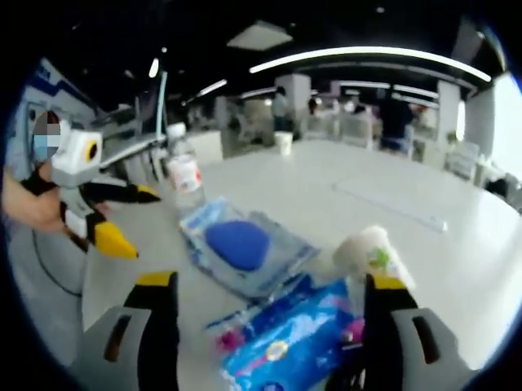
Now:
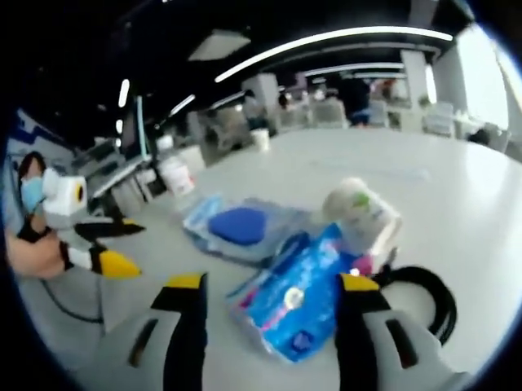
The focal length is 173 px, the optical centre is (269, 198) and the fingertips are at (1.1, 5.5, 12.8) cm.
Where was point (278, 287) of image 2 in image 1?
[264, 336]
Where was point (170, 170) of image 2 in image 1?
[176, 163]
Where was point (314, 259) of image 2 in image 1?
[311, 313]
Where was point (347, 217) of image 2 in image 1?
[359, 274]
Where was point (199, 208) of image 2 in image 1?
[198, 213]
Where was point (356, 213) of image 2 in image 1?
[369, 272]
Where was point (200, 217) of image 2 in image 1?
[198, 222]
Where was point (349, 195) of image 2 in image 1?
[368, 250]
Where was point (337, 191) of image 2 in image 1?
[355, 239]
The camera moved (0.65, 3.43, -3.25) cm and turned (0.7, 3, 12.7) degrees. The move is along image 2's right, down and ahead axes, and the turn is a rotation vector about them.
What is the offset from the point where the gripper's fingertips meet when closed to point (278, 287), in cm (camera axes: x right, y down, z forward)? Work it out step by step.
In image 1: (264, 336)
Lens distortion: too large to triangulate
Depth by eye ≈ 13.3 cm
Right of the camera ≈ 0.8 cm
Down from the camera ≈ 7.5 cm
Offset = (right, down, depth) − fingertips = (0.8, 7.5, 13.3) − (1.1, 5.5, 12.8) = (-0.3, 2.0, 0.5) cm
Between the fingers? no
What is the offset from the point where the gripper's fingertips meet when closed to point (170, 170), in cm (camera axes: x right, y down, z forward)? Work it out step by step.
In image 1: (176, 163)
Lens distortion: too large to triangulate
Depth by eye ≈ 27.6 cm
Right of the camera ≈ -18.1 cm
Down from the camera ≈ -5.1 cm
Offset = (right, down, depth) − fingertips = (-18.1, -5.1, 27.6) − (1.1, 5.5, 12.8) = (-19.2, -10.6, 14.8) cm
Between the fingers? no
